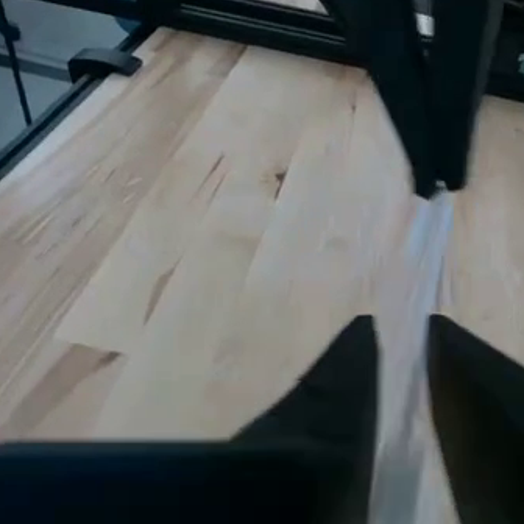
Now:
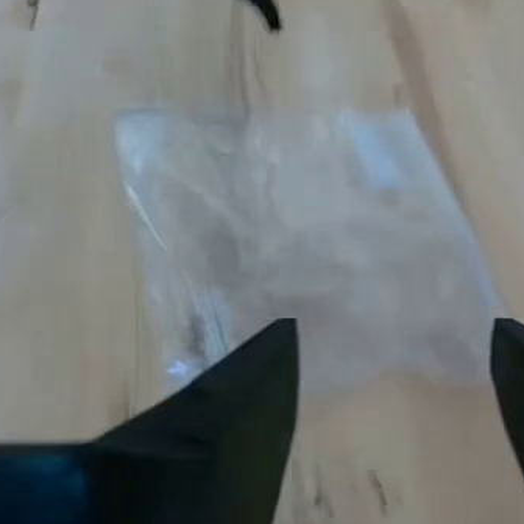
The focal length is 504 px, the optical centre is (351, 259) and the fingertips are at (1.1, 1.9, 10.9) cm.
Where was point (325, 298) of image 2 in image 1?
out of view
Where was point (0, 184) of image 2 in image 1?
[226, 330]
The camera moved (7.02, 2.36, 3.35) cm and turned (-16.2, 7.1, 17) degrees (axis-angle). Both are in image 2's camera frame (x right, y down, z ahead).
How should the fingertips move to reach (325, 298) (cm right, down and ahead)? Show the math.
In image 1: out of view, so can't triangulate
Depth by eye ≈ 22.9 cm
Right of the camera = (x − centre x) × depth ÷ focal length = (325 − 351) × 22.9 ÷ 504 = -1.2 cm
Down from the camera = (y − centre y) × depth ÷ focal length = (298 − 259) × 22.9 ÷ 504 = 1.8 cm
From the fingertips = (right, down, depth) − fingertips = (-1.2, 1.8, 22.9) − (1.1, 1.9, 10.9) = (-2.3, -0.1, 12.0) cm
Would closing now pinch that exact spot? no
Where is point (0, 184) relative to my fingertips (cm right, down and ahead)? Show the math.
In image 1: (226, 330)
Lens distortion: small
With the camera's turn undone = (226, 330) rotated by (16.2, -7.1, -17) degrees = (165, 233)
Shift in x = 165 − 0 = 165 px
Pixels from centre = 165 − 351 = -186 px
Depth = (focal length × move right − pixels from centre × move ahead) ÷ shift = (504 × 7.02 − (-186) × 3.35) ÷ 165 = (3538.08 − (-623.1)) ÷ 165 = 4161.18 ÷ 165 = 25.2 cm
Right of the camera ≈ -17.8 cm
Down from the camera ≈ -3.8 cm
From the fingertips = (right, down, depth) − fingertips = (-17.8, -3.8, 25.2) − (1.1, 1.9, 10.9) = (-18.9, -5.7, 14.3) cm
Would closing now pinch that exact spot? no
